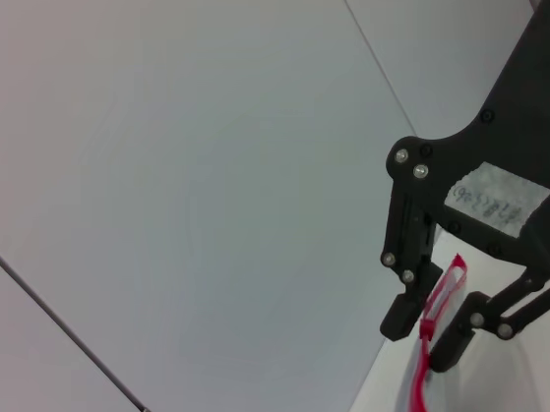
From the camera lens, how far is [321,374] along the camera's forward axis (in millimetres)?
496

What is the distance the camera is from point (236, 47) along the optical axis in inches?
18.18

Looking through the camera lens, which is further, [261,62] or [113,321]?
[261,62]

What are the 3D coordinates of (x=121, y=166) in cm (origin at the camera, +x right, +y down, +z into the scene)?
(-9.9, -2.6, 38.5)

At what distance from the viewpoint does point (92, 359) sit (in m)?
0.361

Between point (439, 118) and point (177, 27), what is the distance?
0.332 m

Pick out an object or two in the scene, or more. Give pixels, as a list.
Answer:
- zipper [422, 409]

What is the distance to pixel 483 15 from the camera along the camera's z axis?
28.65 inches

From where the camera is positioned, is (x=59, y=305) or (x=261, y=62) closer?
(x=59, y=305)

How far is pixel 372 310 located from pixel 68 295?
0.951 ft

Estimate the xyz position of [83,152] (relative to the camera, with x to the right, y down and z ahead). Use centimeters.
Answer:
(-11.8, -3.3, 36.7)

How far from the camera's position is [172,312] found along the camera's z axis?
0.403m

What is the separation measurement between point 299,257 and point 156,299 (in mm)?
139

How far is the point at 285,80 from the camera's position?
0.497m

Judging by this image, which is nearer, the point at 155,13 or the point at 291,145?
the point at 155,13

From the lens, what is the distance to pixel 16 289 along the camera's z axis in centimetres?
33.3

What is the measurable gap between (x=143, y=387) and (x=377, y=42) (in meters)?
0.383

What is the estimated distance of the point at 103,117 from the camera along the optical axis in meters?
0.379
